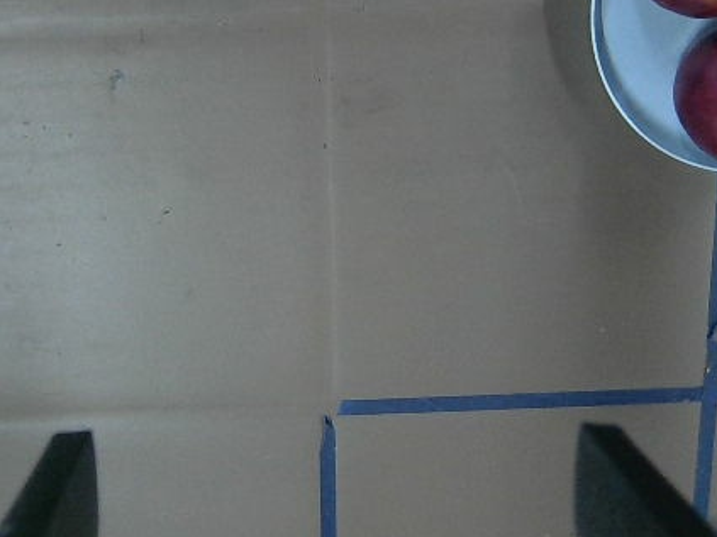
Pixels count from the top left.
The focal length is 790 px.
What's the approach distance from the fingertips to the plate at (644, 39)?
A) 0.611 m
B) 0.287 m
Answer:
B) 0.287 m
Does the end effector need a leftward or rightward shift to align with the plate?
A) right
B) left
Answer:
A) right
Give the vertical distance between the gripper's pointing direction and the plate in the hand-mounted camera view.
A) down 0.095 m
B) up 0.095 m
Answer:
B) up 0.095 m
